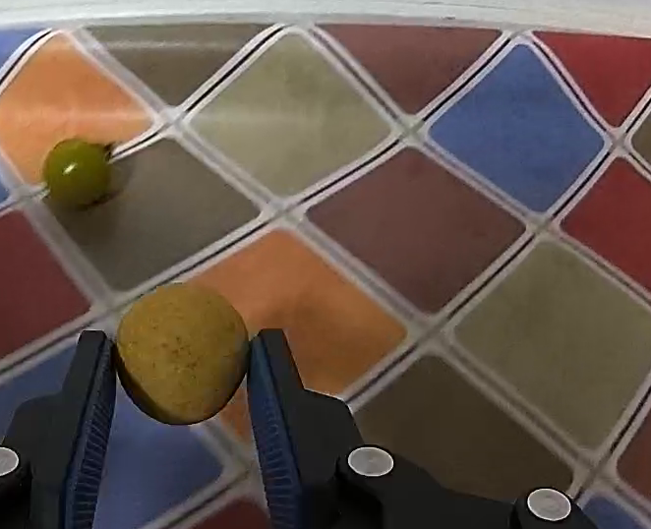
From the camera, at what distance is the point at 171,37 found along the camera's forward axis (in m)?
0.253

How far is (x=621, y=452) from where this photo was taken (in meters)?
0.179

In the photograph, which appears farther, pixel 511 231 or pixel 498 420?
pixel 511 231

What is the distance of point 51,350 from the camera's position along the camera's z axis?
0.187m

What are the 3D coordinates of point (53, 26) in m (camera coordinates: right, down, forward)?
(-0.125, -0.112, 0.248)

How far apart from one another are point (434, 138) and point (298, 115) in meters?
0.063

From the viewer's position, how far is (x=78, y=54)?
248 mm

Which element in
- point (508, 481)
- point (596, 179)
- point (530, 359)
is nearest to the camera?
point (508, 481)

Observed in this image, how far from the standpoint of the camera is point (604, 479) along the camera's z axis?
17.3 centimetres

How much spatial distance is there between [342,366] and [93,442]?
0.114 m

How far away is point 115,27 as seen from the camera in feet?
0.825

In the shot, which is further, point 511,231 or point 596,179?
point 596,179

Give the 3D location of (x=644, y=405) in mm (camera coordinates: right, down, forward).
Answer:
(115, 52, 191)

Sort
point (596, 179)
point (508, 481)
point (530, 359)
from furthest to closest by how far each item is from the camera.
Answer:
1. point (596, 179)
2. point (530, 359)
3. point (508, 481)

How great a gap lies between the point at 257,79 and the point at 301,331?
12.0 centimetres

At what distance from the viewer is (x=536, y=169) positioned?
0.867 ft

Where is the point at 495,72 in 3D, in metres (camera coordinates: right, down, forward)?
(0.082, -0.085, 0.265)

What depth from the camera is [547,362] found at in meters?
0.201

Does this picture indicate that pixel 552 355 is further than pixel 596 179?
No

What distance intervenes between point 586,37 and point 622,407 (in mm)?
182

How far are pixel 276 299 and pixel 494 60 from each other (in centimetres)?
15.2

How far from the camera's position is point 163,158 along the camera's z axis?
9.98 inches

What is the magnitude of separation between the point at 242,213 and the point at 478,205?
3.86 inches
